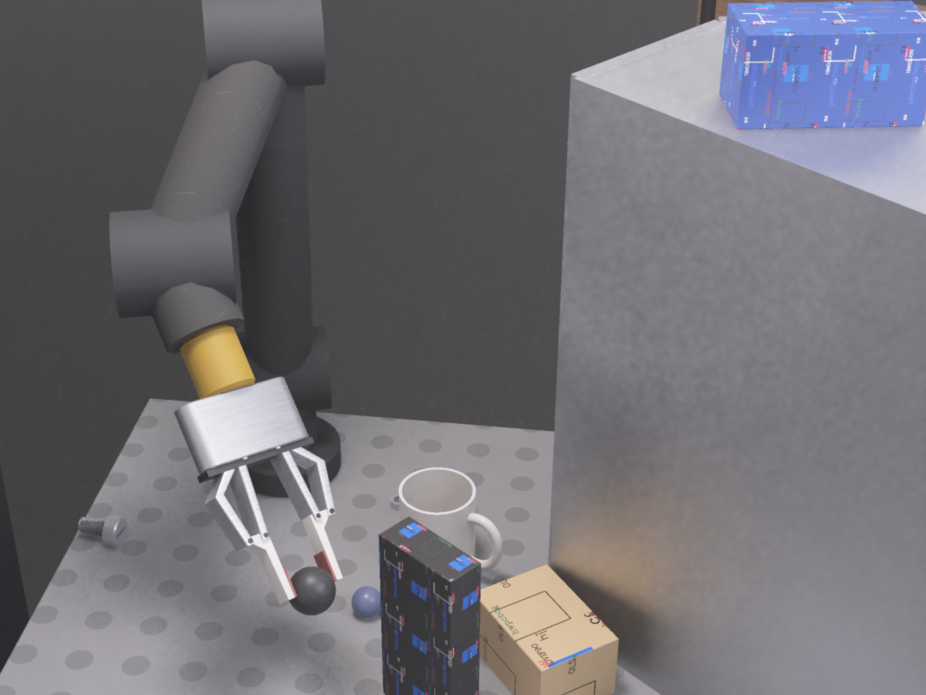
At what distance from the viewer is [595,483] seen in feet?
4.477

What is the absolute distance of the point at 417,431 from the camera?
1.756 m

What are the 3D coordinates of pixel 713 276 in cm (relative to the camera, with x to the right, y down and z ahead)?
(18.9, -5.3, 116.8)

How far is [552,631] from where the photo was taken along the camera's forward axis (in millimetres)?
1380

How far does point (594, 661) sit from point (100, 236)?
103.91 inches

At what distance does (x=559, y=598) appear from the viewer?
4.650ft

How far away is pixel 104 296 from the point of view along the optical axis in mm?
3509

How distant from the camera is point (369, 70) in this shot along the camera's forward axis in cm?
465.9

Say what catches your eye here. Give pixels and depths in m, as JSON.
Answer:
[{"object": "ball", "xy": [312, 591], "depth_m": 1.247}]

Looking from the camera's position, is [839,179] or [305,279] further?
[305,279]

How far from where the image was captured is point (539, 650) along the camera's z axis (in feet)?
4.458

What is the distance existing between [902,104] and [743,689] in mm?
515

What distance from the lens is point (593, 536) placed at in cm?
139.4

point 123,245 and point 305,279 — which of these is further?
point 305,279

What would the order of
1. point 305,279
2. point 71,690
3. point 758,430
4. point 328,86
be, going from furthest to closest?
point 328,86 → point 305,279 → point 71,690 → point 758,430

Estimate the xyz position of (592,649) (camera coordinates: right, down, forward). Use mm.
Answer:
(114, 265, 1361)

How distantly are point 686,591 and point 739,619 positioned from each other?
5.7 cm

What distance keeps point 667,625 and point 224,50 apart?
0.624m
